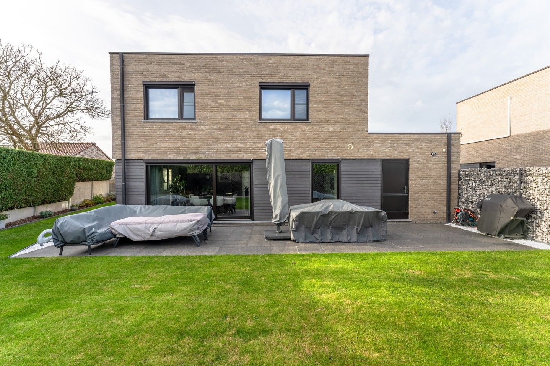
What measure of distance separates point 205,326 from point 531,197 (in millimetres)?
8975

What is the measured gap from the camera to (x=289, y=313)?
9.80ft

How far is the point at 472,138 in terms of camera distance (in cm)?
1623

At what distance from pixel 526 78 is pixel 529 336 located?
1711cm

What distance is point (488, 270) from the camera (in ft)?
14.2

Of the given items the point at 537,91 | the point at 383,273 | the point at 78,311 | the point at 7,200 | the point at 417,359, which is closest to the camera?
the point at 417,359

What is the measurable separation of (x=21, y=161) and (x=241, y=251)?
32.8ft

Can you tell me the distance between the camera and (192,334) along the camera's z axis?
262cm

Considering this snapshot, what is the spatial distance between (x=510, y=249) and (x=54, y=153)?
26.1m

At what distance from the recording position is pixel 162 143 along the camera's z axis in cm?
871

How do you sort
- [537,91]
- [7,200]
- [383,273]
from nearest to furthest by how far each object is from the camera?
[383,273]
[7,200]
[537,91]

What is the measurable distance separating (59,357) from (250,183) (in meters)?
6.87

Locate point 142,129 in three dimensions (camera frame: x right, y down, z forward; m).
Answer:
(-4.82, -1.94, 8.69)

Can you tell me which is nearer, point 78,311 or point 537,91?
point 78,311

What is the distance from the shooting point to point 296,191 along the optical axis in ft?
28.9

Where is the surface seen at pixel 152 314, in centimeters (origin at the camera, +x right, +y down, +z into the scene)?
(-154, 167, 300)

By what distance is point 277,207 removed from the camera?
6792 millimetres

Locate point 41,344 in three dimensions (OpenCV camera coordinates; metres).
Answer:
(-2.42, 1.68, 2.49)

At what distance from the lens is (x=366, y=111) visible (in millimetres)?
8775

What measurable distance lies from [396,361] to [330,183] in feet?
23.0

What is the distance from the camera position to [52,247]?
6192mm

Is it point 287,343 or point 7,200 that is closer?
point 287,343

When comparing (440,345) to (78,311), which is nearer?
(440,345)
